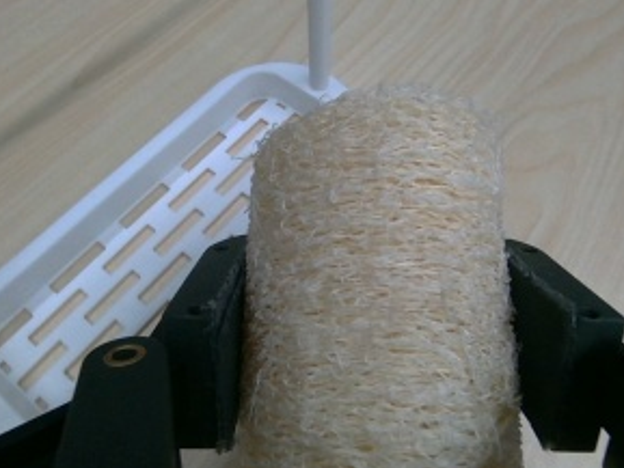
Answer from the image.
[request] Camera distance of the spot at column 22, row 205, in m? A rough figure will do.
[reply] 0.18 metres.
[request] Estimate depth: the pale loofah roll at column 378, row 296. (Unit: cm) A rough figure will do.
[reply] 6 centimetres.
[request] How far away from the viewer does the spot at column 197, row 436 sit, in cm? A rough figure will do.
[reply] 7 centimetres.
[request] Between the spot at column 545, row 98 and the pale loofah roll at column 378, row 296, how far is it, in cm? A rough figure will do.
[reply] 19 centimetres.
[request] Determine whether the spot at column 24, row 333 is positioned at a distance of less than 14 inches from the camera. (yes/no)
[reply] Yes.
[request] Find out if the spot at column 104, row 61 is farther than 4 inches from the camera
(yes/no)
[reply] Yes.
